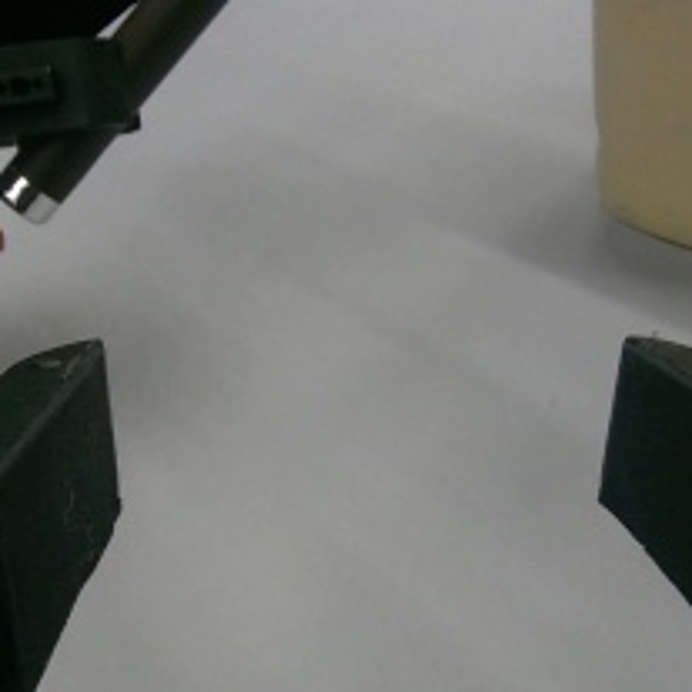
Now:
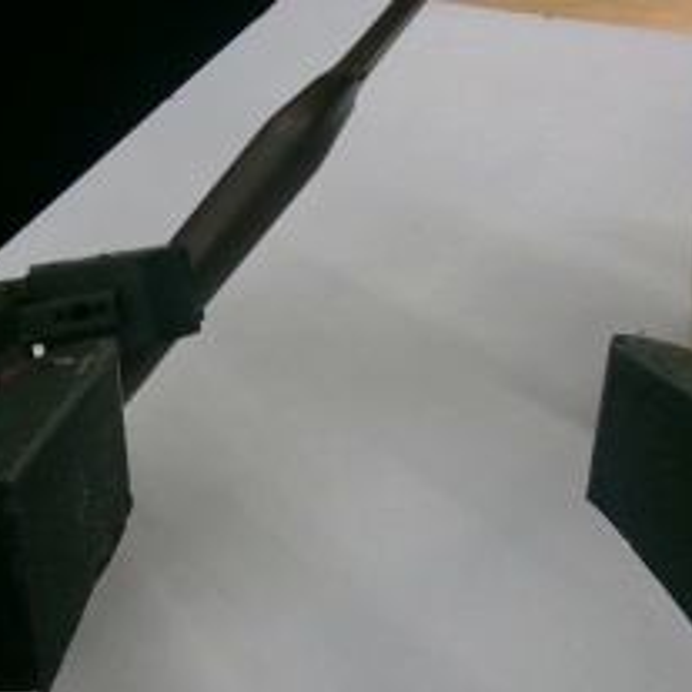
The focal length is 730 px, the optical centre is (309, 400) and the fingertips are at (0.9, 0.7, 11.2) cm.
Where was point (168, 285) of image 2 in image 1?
[103, 71]
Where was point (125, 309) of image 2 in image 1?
[61, 89]
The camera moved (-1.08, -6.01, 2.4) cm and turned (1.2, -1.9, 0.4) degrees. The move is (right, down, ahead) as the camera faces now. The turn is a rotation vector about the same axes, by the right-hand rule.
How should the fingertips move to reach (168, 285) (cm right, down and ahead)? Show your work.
In image 1: (103, 71)
Lens distortion: small
With the camera's turn undone = (103, 71) rotated by (-1.2, 1.9, -0.4) degrees = (128, 93)
Parallax in y = 93 − 285 = -192 px
Pixels from centre = 93 − 400 = -307 px
Depth = (focal length × move down − pixels from centre × move ahead) ÷ parallax = (730 × (-6.01) − (-307) × 2.4) ÷ (-192) = (-4387.3 − (-736.8)) ÷ (-192) = -3650.5 ÷ (-192) = 19.0 cm
Right of the camera = (x − centre x) × depth ÷ focal length = (168 − 309) × 19.0 ÷ 730 = -3.7 cm
Down from the camera = (y − centre y) × depth ÷ focal length = (285 − 400) × 19.0 ÷ 730 = -3.0 cm
From the fingertips = (right, down, depth) − fingertips = (-3.7, -3.0, 19.0) − (0.9, 0.7, 11.2) = (-4.6, -3.7, 7.8) cm
Between the fingers? no
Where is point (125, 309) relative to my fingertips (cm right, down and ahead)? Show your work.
In image 1: (61, 89)
Lens distortion: small
With the camera's turn undone = (61, 89) rotated by (-1.2, 1.9, -0.4) degrees = (88, 112)
Parallax in y = 112 − 309 = -197 px
Pixels from centre = 112 − 400 = -288 px
Depth = (focal length × move down − pixels from centre × move ahead) ÷ parallax = (730 × (-6.01) − (-288) × 2.4) ÷ (-197) = (-4387.3 − (-691.2)) ÷ (-197) = -3696.1 ÷ (-197) = 18.8 cm
Right of the camera = (x − centre x) × depth ÷ focal length = (125 − 309) × 18.8 ÷ 730 = -4.7 cm
Down from the camera = (y − centre y) × depth ÷ focal length = (309 − 400) × 18.8 ÷ 730 = -2.3 cm
From the fingertips = (right, down, depth) − fingertips = (-4.7, -2.3, 18.8) − (0.9, 0.7, 11.2) = (-5.6, -3.0, 7.6) cm
Between the fingers? no
